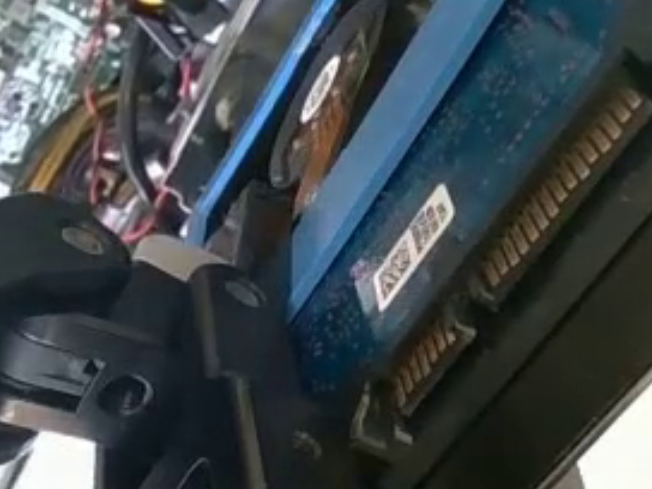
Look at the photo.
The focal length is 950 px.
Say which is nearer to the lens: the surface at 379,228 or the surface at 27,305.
The surface at 27,305.
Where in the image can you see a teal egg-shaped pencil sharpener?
This photo doesn't show any teal egg-shaped pencil sharpener.
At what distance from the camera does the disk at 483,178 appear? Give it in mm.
109 mm.
